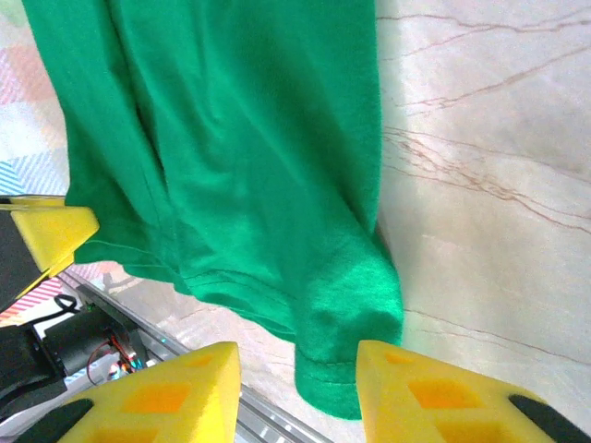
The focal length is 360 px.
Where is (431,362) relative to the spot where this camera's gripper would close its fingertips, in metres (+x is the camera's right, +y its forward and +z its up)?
(0.028, -0.018, 0.006)

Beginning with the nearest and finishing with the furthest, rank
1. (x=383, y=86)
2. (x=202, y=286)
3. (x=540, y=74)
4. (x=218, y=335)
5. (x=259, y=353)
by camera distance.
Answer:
(x=540, y=74)
(x=383, y=86)
(x=202, y=286)
(x=259, y=353)
(x=218, y=335)

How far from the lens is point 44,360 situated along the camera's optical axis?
384mm

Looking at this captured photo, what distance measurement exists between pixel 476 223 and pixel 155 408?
0.263 feet

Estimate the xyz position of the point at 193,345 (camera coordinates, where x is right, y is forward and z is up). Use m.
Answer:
(-0.072, 0.267, -0.091)

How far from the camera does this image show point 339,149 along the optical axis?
10.1cm

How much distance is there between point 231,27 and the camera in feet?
0.338

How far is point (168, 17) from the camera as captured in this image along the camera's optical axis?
0.419 feet

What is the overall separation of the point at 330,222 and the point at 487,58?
0.178ft

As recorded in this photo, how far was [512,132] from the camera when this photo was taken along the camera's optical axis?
2.93 inches

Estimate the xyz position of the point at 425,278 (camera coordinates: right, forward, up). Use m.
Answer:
(0.038, 0.103, -0.016)

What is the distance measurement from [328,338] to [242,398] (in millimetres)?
143

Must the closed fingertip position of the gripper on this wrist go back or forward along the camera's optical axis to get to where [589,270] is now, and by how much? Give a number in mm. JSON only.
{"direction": "back", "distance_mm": 19}

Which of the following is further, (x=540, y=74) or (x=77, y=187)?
(x=77, y=187)

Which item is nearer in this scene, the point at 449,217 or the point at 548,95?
the point at 548,95

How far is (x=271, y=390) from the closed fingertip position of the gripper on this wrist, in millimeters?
127

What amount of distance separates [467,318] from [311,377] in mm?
55

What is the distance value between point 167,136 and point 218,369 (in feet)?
0.346

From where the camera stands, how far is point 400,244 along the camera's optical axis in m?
0.105

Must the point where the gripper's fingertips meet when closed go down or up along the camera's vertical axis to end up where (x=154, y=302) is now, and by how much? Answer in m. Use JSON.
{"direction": "down", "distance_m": 0.030}

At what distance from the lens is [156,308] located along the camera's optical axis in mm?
299

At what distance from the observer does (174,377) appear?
71 mm

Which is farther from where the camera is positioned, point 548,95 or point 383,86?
point 383,86

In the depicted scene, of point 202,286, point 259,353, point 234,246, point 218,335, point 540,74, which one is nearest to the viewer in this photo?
point 540,74

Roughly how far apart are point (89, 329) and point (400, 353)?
1.429ft

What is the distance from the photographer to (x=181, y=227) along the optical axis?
0.163 m

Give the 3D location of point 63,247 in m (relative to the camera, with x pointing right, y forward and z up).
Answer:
(-0.126, 0.198, -0.014)
